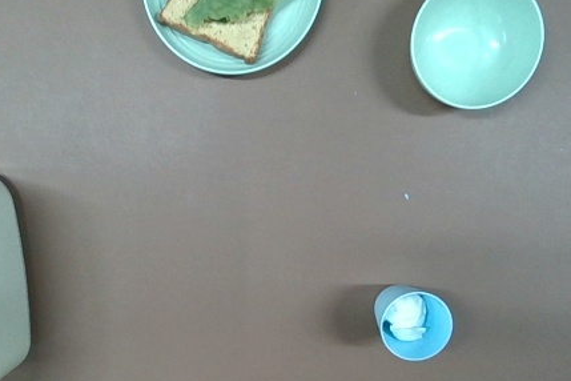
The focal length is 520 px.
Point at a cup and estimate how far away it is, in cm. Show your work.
Location: (431, 344)
Endpoints: (413, 287), (413, 360)
Span in the image = 360 - 287 = 73 px
Physical span ~ 8.2 cm
Distance from the camera = focal length * physical span / span in the image = 520 * 8.2 / 73 = 58.4 cm
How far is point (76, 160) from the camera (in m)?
0.620
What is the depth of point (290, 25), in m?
0.571
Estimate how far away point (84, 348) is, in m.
0.662
